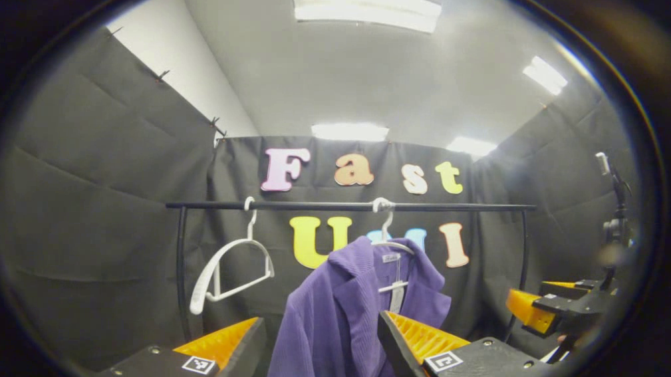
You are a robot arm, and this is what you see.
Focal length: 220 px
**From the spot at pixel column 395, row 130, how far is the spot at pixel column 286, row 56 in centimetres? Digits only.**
206.1

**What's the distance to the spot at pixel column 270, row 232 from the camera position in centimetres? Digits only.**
104.7

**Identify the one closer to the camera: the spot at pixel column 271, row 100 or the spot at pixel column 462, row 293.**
spot at pixel column 462, row 293

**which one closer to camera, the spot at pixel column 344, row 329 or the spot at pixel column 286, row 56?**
spot at pixel column 344, row 329

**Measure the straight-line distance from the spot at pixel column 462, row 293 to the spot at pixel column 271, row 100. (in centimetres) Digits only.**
288.3

